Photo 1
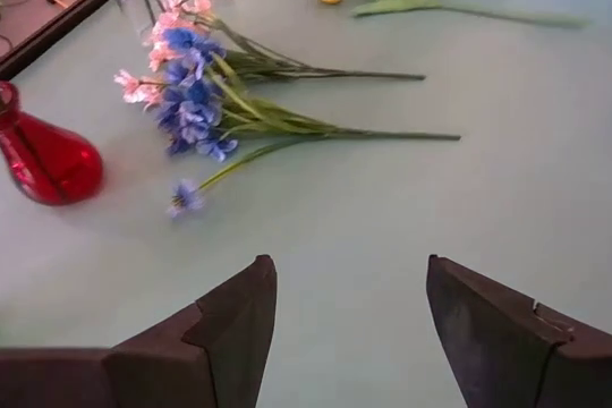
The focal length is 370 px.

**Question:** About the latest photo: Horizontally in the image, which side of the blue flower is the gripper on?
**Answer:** right

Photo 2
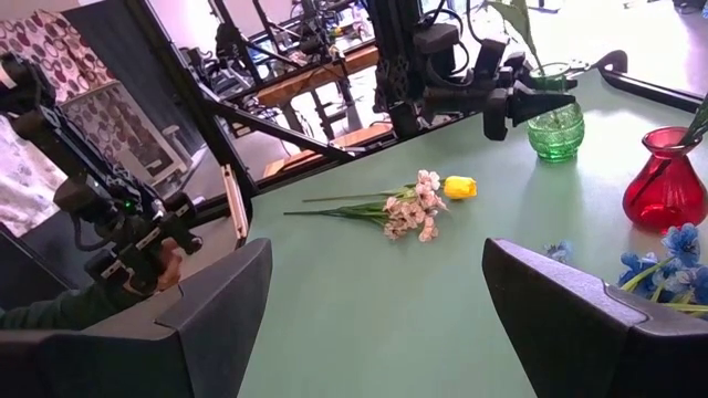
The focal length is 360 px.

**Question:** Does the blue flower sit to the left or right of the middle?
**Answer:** right

